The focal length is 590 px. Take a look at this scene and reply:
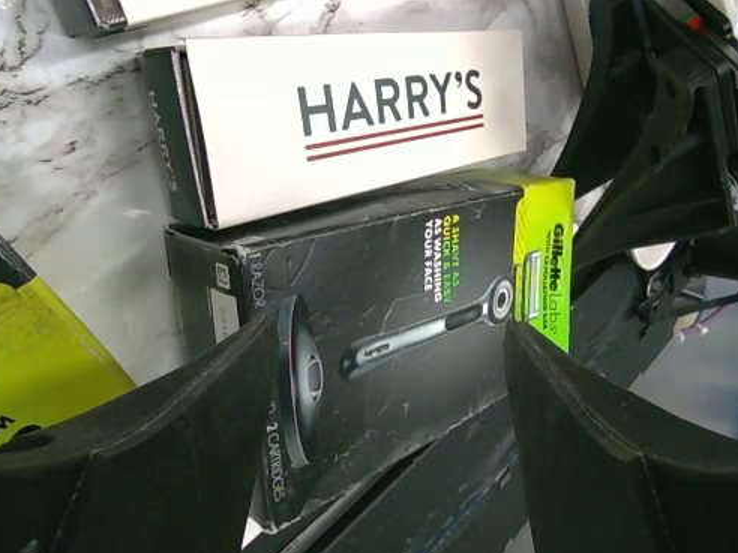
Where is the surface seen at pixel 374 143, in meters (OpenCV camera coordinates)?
(0.002, -0.049, 0.216)

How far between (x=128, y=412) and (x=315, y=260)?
4.00 inches

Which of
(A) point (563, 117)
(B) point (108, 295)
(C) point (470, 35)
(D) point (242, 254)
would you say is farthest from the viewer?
(A) point (563, 117)

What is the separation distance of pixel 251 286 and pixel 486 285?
0.366ft

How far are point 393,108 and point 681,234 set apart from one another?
0.16m

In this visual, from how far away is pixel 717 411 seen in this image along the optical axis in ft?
2.21

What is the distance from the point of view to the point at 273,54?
18.5 cm

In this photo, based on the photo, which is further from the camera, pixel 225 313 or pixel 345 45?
pixel 345 45

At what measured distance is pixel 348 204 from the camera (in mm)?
217

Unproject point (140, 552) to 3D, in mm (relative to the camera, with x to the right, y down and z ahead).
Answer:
(-29, 36, 79)

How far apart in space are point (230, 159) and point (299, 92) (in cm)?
3.3

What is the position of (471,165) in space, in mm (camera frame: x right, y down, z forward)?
(54, -58, 301)

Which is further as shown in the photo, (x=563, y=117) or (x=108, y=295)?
(x=563, y=117)

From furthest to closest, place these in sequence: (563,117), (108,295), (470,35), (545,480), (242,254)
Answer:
(563,117), (470,35), (108,295), (242,254), (545,480)

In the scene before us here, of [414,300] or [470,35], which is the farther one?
[470,35]

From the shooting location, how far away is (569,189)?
276 mm

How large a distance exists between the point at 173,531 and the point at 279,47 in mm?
146

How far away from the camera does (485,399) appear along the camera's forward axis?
0.26m

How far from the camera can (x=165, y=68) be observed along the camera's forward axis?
17.2 centimetres

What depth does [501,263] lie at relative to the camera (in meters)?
0.25

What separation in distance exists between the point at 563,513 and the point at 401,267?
128 mm

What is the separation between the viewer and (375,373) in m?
0.21

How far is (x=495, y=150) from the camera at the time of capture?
10.41 inches
